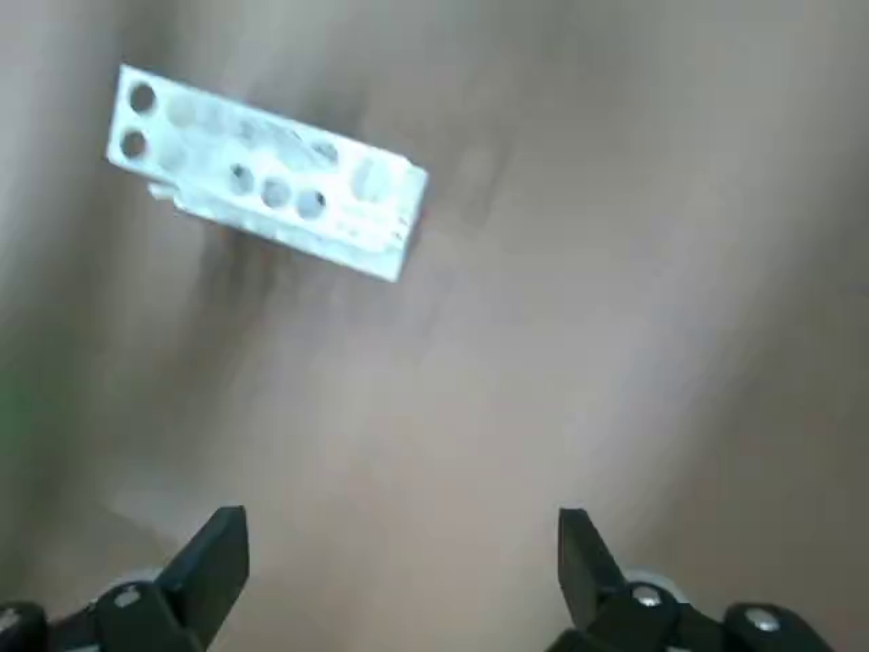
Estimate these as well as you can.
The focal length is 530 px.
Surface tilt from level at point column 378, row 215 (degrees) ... 3
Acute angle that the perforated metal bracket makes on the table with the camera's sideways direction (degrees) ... 18
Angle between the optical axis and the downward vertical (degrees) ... 14
